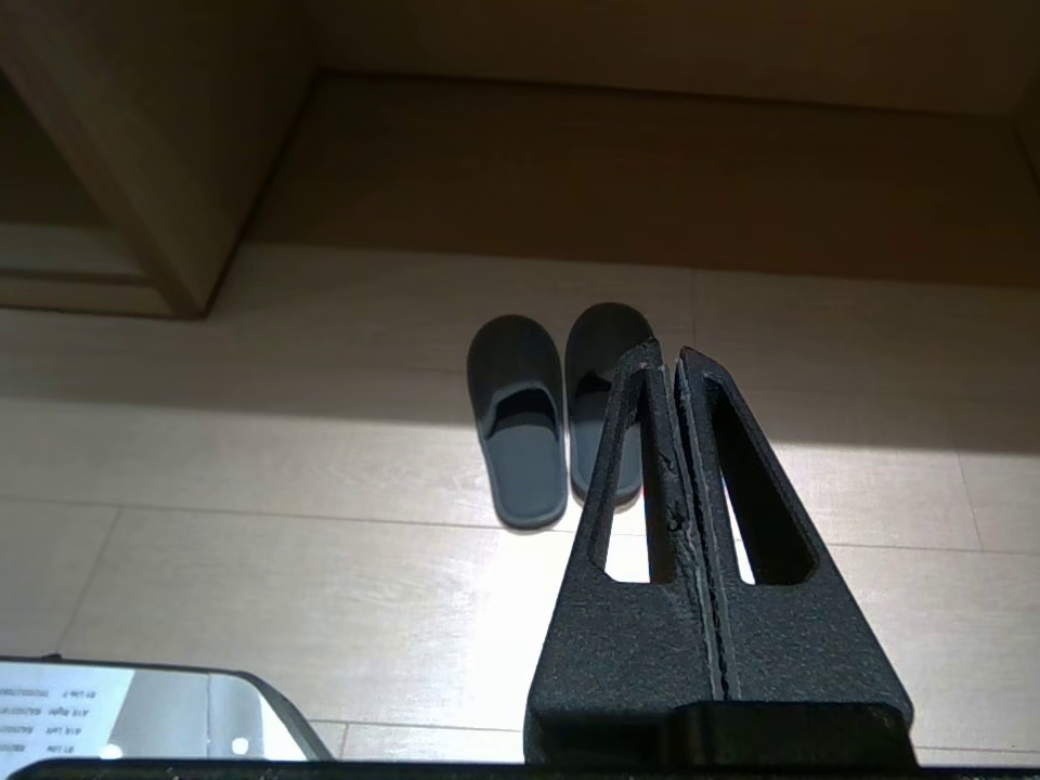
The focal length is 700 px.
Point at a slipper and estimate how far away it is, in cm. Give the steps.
Pixel: (514, 359)
Edge pixels: (476, 426), (564, 417)
Size in the image = √((564 - 476)² + (426 - 417)²) = 88 px
Actual size ≈ 9.9 cm
Distance = focal length · actual size / size in the image = 700 · 9.9 / 88 = 78.8 cm
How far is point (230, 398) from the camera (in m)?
0.81
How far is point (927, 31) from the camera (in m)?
1.05
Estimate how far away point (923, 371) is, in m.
0.88
